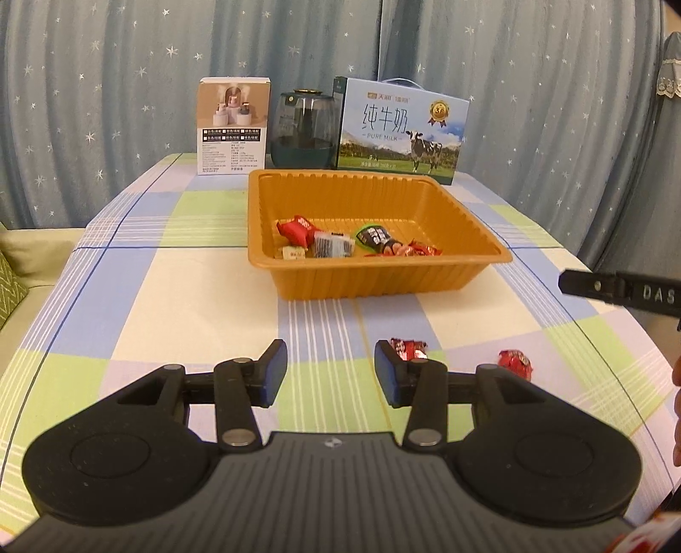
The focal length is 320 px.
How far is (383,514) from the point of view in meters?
0.04

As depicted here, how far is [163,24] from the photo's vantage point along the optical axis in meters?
0.52

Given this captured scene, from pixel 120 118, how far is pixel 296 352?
2.684 ft

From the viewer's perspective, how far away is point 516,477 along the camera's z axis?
0.139 feet

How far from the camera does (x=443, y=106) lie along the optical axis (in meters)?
0.57

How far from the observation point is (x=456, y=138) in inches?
24.35

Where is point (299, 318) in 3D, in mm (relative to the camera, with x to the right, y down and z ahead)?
(-31, 46, 291)

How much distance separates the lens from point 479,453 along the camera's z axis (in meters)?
0.05

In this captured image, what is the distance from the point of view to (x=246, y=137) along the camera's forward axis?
1.791 ft

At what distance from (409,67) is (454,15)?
0.740 feet

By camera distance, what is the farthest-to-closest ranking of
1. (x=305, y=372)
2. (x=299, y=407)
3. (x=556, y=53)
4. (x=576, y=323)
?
(x=556, y=53)
(x=576, y=323)
(x=305, y=372)
(x=299, y=407)

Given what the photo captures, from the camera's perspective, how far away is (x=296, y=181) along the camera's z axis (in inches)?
16.30

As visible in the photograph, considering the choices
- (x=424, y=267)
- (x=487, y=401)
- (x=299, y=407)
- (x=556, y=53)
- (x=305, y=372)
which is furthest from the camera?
(x=556, y=53)

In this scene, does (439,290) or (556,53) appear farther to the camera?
(556,53)

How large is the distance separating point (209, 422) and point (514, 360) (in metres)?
0.26

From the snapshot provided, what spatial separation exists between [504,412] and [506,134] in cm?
101.7

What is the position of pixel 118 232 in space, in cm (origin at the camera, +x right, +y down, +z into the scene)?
(-29.5, -5.1, 36.5)

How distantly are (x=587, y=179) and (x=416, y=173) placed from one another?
87.5 centimetres

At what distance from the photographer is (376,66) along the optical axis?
0.64 m

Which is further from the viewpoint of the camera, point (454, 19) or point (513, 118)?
point (513, 118)

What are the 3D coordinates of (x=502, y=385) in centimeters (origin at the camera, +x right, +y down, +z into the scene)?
(5.0, 3.4, 8.0)

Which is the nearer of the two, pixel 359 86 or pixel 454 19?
pixel 359 86

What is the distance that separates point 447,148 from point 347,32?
35.5 centimetres
